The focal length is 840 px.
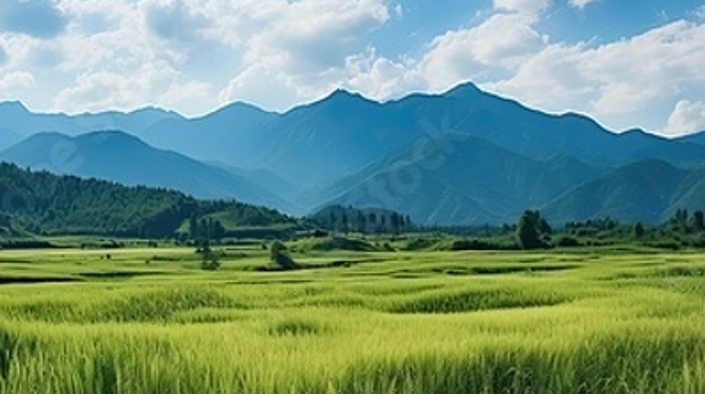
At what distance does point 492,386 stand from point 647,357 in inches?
76.9

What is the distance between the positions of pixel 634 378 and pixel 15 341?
5489 mm

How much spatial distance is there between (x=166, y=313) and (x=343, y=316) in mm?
4853

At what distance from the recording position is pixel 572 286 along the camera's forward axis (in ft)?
83.6

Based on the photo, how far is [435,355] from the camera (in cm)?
629

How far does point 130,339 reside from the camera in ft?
25.2

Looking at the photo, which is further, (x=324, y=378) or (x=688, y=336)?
(x=688, y=336)

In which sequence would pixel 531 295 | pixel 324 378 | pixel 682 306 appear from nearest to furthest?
1. pixel 324 378
2. pixel 682 306
3. pixel 531 295

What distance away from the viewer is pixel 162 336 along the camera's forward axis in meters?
8.05

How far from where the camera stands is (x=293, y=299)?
71.9ft

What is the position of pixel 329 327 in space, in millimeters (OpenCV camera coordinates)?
(-298, 1698, 10930)

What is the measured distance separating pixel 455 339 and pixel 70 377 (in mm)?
3479

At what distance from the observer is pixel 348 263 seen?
262ft

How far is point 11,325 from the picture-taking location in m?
8.64

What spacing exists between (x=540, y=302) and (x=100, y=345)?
54.2 ft

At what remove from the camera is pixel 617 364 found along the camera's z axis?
21.8 ft

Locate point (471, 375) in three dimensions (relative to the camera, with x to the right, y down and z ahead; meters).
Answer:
(0.85, 1.28, 5.99)

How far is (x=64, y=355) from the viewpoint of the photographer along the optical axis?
258 inches

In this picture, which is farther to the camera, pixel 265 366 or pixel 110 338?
pixel 110 338

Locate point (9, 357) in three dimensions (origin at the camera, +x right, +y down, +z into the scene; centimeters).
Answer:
(-293, 137, 725)

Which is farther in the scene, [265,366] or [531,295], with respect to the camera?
[531,295]

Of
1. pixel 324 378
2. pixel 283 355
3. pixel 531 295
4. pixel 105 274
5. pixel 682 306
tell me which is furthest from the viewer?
pixel 105 274

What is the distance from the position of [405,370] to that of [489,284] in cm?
1965
